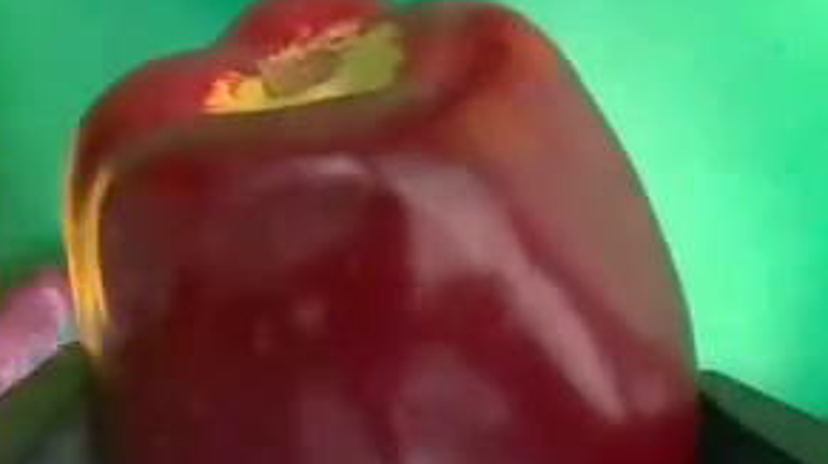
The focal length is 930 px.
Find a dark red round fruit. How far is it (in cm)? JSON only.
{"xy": [374, 374], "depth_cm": 7.5}
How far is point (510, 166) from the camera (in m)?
0.077
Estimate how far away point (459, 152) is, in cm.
7.5
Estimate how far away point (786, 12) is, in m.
0.167
